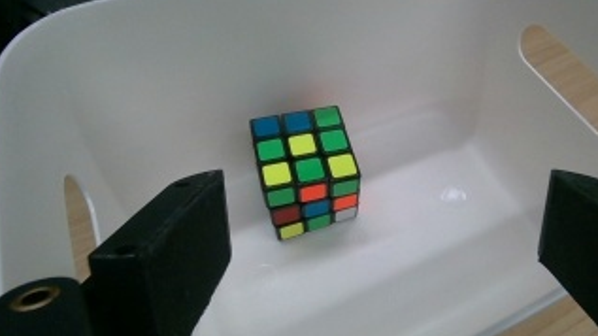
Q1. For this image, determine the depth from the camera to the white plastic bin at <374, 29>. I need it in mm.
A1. 247

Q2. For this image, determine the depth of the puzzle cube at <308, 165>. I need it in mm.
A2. 232

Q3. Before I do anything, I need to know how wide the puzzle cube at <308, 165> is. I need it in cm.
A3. 5.5

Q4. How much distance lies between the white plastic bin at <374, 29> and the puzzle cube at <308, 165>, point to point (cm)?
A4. 9.2

